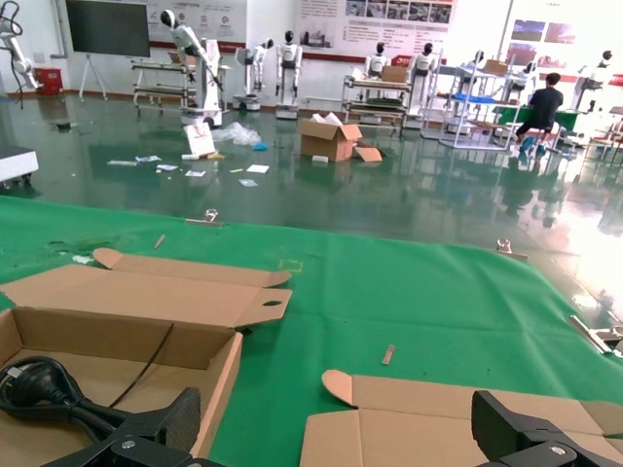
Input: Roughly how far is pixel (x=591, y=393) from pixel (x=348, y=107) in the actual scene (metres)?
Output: approximately 5.731 m
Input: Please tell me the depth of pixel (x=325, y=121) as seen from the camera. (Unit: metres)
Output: approximately 3.955 m
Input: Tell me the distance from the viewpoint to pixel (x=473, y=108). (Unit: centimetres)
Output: approximately 530.3 cm
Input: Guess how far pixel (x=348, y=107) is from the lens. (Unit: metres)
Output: approximately 5.733 m
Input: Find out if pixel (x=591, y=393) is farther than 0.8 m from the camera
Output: nope
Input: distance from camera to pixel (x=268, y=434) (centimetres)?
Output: approximately 33.5 cm
